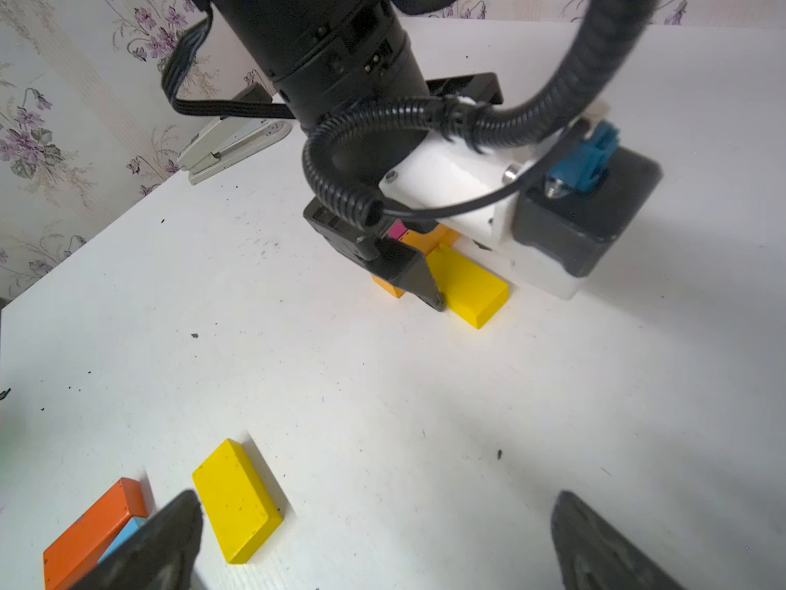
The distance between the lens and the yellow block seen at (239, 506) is 200 millimetres.
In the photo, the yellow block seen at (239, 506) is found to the left of the gripper.
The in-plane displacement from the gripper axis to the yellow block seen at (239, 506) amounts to 75 millimetres to the left and 95 millimetres down.
